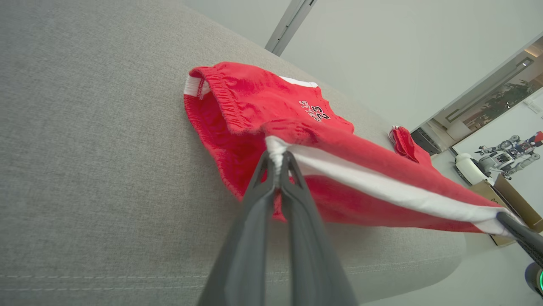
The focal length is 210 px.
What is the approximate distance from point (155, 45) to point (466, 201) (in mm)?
372

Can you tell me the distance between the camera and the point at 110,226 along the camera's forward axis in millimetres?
143

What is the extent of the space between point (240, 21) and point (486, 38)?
1.081m

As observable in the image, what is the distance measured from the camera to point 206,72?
0.199 metres

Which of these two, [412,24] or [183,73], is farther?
[412,24]

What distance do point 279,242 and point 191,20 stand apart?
0.382 m

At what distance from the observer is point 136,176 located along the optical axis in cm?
16.5

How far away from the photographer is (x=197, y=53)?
0.294 m

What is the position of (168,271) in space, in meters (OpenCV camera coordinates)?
(-0.079, 0.096, 0.153)

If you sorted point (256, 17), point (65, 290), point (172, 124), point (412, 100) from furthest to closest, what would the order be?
point (412, 100)
point (256, 17)
point (172, 124)
point (65, 290)

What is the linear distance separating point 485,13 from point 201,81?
3.980 feet

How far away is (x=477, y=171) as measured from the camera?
7.584 feet

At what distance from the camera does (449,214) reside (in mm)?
161

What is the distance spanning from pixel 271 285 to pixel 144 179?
149 millimetres

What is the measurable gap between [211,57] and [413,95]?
45.52 inches

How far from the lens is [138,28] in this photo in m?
0.260

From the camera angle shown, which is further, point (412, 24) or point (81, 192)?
point (412, 24)

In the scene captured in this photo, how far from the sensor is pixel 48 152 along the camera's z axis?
139 millimetres

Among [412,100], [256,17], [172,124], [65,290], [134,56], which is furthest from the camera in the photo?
[412,100]

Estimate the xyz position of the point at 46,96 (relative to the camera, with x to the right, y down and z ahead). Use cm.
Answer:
(-18.1, -3.9, 15.5)

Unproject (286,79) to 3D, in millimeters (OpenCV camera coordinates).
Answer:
(26, -122, 381)

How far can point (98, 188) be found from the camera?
0.147 m

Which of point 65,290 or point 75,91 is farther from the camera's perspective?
point 75,91
